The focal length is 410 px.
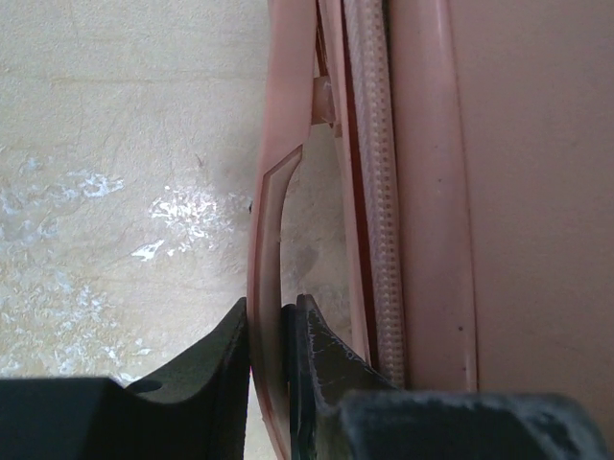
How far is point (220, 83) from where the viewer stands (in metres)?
0.18

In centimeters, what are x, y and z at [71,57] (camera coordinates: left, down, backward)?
(10.0, -7.3, -17.2)

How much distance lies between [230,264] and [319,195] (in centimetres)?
5.4

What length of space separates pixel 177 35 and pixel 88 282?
0.12 meters

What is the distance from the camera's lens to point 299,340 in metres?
0.10

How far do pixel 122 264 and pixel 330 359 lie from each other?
5.52 inches

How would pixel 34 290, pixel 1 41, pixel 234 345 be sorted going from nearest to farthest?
pixel 234 345, pixel 1 41, pixel 34 290

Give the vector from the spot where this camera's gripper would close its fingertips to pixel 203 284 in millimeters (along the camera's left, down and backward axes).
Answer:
(39, 1, -49)

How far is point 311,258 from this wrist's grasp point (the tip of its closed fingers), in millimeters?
54

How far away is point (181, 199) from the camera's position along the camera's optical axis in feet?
0.62

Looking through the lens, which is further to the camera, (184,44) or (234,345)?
(184,44)

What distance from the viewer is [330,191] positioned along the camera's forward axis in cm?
19.5

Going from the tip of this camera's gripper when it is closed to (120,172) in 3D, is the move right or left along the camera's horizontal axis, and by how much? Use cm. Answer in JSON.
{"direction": "left", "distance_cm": 7.4}

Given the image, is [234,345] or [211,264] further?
[211,264]

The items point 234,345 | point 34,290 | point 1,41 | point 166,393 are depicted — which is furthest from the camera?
point 34,290

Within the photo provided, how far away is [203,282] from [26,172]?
0.304 feet

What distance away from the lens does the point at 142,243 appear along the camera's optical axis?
0.626 ft

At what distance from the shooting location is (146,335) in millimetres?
200

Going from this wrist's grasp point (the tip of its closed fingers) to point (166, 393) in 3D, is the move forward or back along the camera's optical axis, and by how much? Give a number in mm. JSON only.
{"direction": "back", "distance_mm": 81}

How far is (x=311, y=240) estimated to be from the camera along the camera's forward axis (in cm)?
19.8

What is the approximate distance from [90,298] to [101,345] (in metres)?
0.03

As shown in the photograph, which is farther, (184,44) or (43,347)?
(43,347)

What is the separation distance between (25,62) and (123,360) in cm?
14.2

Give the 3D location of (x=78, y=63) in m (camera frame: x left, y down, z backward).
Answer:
(0.098, -0.071, -0.173)

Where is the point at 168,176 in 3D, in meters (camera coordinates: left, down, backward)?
(0.063, -0.024, -0.186)

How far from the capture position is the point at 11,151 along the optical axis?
0.583 ft

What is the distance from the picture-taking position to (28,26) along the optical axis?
0.17 m
